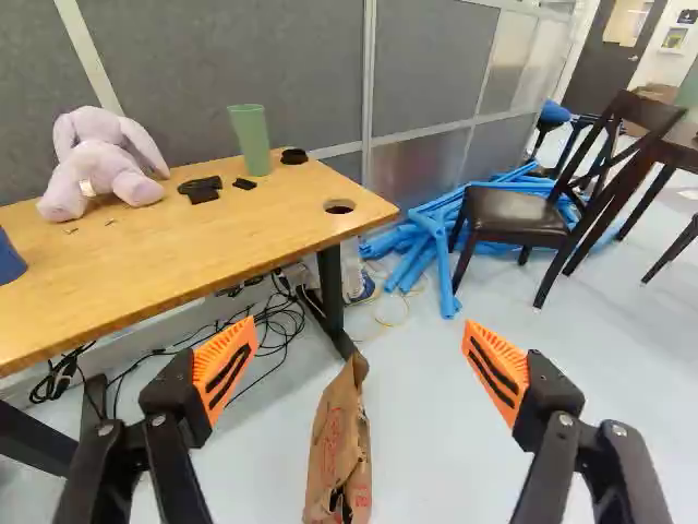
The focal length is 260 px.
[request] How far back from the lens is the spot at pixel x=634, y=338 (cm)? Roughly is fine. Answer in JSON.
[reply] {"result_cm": 118}
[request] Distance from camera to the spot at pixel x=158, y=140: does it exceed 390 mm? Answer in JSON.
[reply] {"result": true}
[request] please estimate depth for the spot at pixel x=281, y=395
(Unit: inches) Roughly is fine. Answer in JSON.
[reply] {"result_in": 39}
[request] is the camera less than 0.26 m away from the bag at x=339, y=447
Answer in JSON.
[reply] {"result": false}
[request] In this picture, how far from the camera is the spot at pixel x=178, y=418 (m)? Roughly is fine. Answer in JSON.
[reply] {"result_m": 0.11}
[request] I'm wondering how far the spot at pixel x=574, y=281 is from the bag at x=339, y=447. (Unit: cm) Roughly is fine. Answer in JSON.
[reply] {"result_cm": 158}
